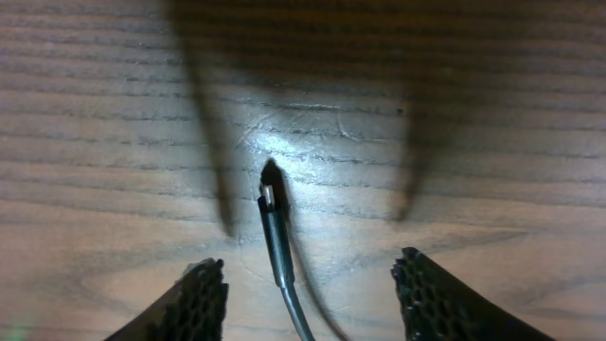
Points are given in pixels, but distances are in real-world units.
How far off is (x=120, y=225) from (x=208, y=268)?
3.9 centimetres

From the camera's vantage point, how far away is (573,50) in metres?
0.070

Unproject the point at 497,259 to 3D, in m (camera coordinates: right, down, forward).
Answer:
(0.075, 0.034, 0.116)

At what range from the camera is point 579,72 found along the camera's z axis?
7.2 cm

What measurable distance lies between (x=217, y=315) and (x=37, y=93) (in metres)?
0.079

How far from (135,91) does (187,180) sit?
0.029m

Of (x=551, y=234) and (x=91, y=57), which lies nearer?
(x=91, y=57)

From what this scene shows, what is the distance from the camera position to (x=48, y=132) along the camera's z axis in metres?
0.083

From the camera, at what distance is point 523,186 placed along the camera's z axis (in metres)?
0.094

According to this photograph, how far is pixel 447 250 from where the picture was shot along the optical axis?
11.2 centimetres

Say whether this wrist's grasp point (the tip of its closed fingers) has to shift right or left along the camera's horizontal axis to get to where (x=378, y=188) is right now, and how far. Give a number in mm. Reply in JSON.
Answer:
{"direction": "right", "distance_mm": 24}

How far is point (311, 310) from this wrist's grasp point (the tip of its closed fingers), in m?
0.051

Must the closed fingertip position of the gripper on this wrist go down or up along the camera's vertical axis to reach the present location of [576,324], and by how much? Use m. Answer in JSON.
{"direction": "down", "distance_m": 0.039}

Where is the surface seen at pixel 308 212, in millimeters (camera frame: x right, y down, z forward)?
(3, 14, 101)

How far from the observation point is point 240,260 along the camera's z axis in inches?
4.56

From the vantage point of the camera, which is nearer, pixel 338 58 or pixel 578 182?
pixel 338 58

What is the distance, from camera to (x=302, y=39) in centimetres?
6.9

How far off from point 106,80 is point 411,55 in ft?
0.240

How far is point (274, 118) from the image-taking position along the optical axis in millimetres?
81

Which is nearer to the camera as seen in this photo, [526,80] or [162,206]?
[526,80]

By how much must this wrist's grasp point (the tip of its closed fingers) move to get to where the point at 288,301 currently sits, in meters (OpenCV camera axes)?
(-0.004, 0.014, 0.019)

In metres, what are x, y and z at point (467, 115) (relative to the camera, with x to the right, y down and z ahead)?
(0.044, -0.014, 0.080)

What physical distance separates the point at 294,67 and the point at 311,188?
38 millimetres

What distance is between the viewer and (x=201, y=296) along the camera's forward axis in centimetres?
8.3
